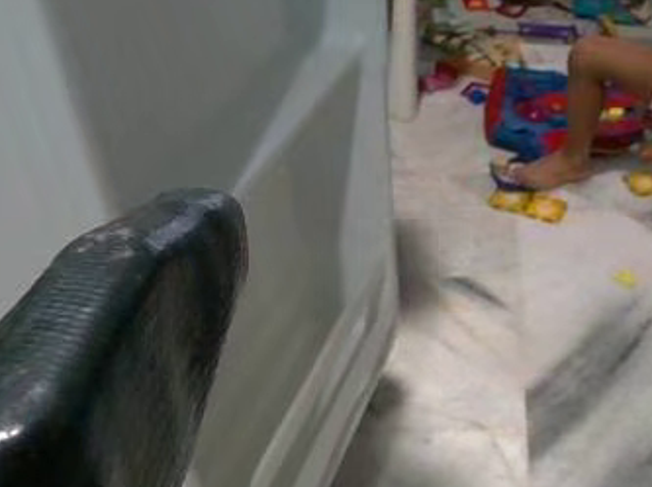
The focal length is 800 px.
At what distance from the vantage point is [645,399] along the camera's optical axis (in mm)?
1071

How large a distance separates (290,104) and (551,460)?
66.1cm

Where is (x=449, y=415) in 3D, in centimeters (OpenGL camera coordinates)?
(17.1, -23.7, -110.0)

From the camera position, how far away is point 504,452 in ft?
3.43

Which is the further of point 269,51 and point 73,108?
point 269,51

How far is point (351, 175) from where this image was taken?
73.3cm

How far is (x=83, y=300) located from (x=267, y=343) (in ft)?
1.86

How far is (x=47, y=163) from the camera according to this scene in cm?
33.5

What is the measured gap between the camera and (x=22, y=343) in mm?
67

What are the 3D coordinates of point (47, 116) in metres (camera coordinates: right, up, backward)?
(-0.107, 0.050, -0.323)

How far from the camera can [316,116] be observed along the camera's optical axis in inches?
25.26

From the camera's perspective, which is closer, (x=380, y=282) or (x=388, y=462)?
(x=380, y=282)

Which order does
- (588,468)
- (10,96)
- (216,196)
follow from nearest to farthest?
(216,196) → (10,96) → (588,468)

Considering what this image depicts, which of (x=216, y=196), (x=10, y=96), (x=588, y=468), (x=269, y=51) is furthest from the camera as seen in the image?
(x=588, y=468)

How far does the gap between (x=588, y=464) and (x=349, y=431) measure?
1.313 feet

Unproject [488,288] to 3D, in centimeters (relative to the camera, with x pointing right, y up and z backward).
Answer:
(26.4, -7.4, -127.8)

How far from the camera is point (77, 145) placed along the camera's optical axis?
0.33 meters

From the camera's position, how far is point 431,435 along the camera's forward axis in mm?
1083

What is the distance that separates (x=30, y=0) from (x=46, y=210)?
3.48 inches

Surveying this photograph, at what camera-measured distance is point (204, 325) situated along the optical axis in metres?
0.09

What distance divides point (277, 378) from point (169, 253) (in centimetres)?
58.9

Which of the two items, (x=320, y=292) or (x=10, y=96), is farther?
(x=320, y=292)

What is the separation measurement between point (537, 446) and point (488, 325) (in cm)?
22.6
